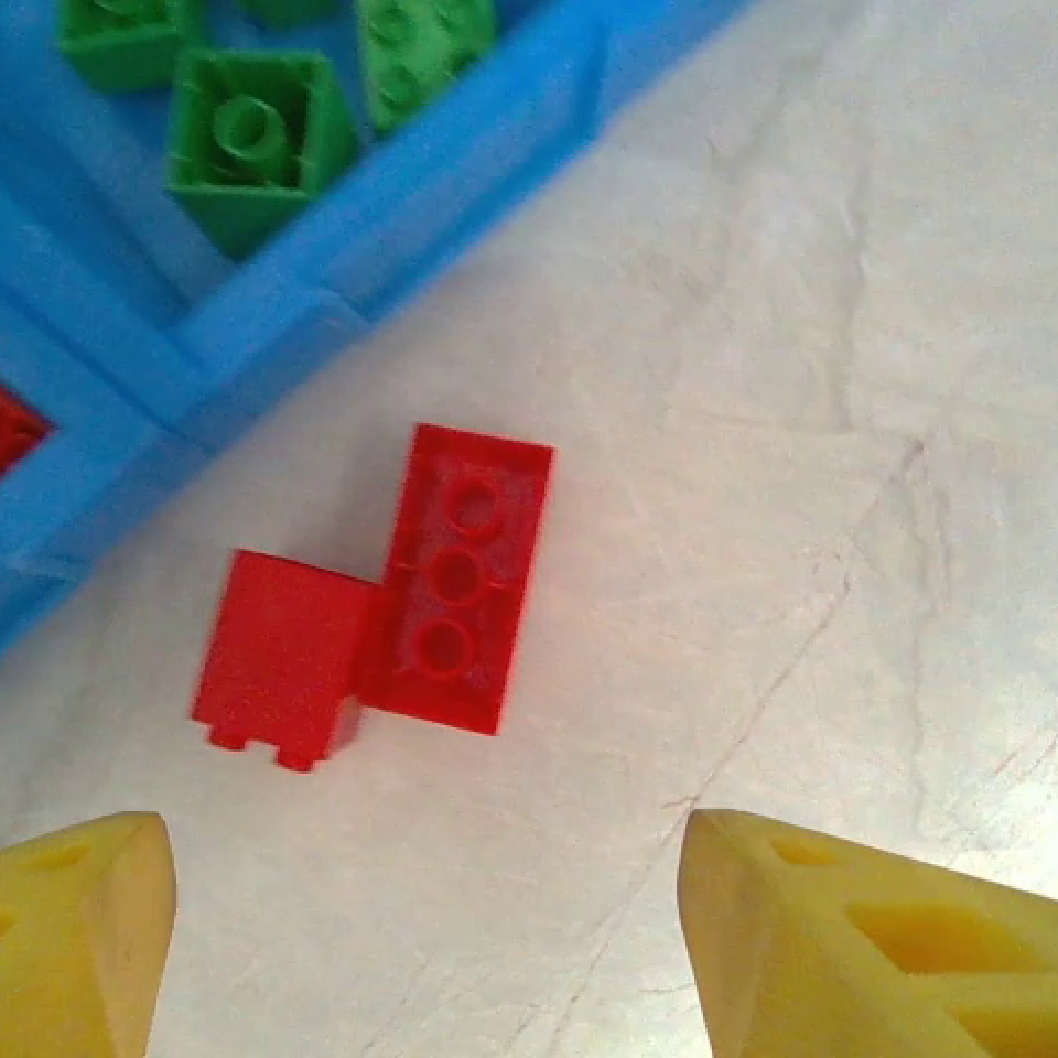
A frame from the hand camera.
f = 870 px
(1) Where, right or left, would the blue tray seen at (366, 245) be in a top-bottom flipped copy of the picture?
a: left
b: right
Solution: a: left
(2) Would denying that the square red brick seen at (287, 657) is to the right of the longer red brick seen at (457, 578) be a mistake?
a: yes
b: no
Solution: b: no
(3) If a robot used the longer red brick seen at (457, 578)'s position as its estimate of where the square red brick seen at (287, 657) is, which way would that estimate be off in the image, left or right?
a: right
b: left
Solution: a: right
